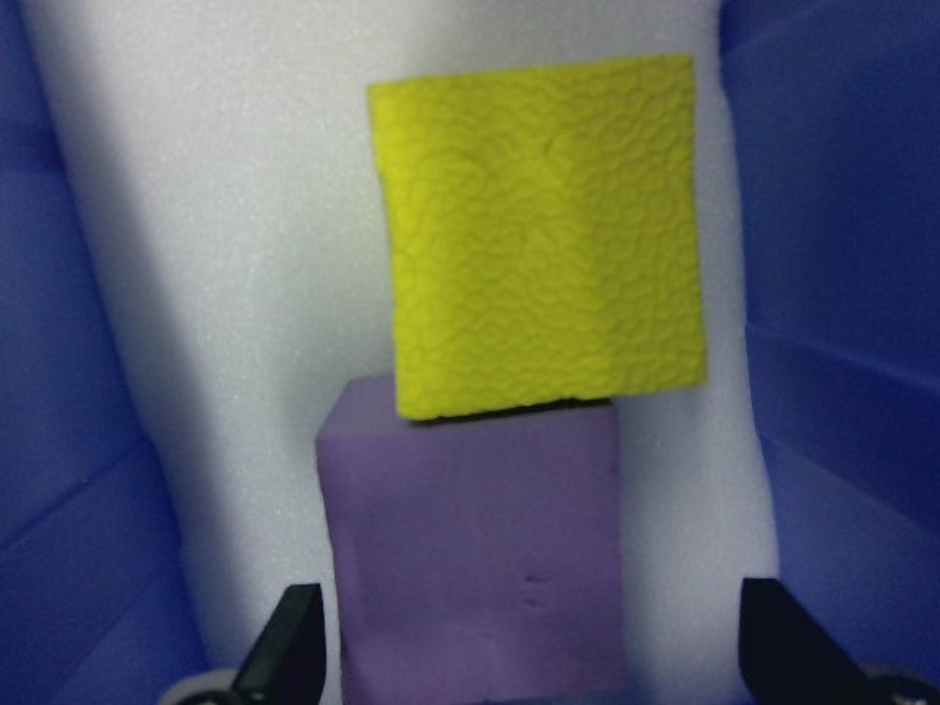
the yellow block @ (539, 204) real width:
5.5 cm
measured depth of the yellow block @ (539, 204):
12.3 cm
the purple block @ (475, 535) camera range:
13.2 cm
